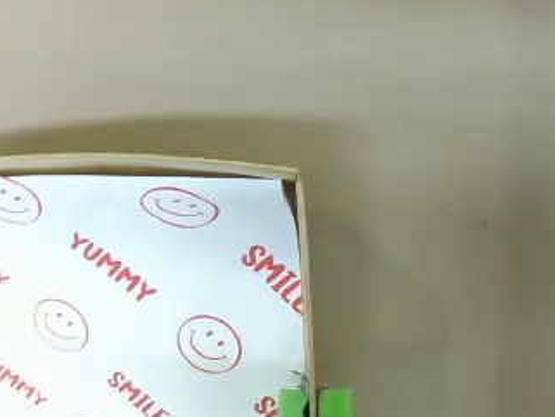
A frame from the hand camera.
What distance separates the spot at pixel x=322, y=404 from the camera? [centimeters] I'd say 13.2 centimeters.
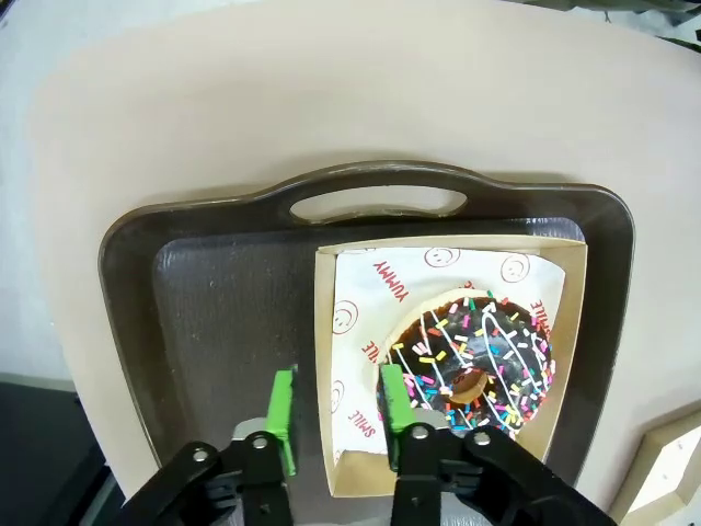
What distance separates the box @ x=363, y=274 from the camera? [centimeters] I'd say 18.8 centimeters.
